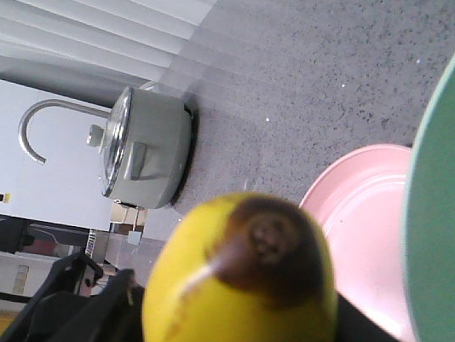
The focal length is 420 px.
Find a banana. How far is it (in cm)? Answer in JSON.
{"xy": [239, 314], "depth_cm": 6.0}
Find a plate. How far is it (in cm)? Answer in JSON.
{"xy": [354, 199], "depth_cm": 33.7}
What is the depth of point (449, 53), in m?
0.295
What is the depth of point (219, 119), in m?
0.735
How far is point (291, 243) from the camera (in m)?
0.062
